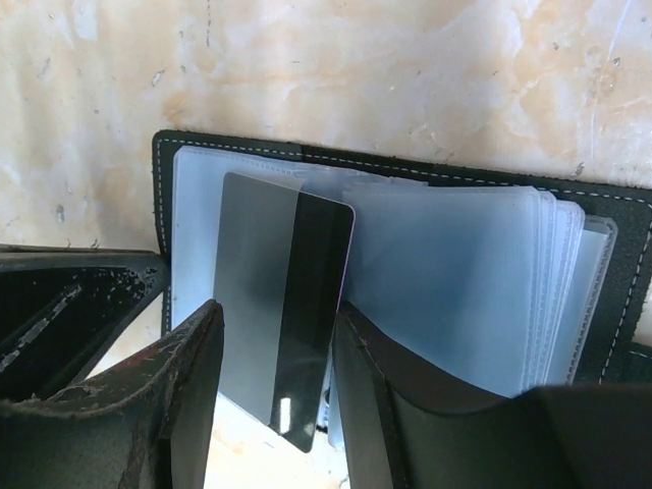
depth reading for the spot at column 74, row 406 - 6.0 centimetres
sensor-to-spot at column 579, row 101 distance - 11.8 centimetres
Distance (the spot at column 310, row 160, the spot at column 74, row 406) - 10.5 centimetres
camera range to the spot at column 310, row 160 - 14.6 centimetres
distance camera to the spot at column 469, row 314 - 12.6 centimetres
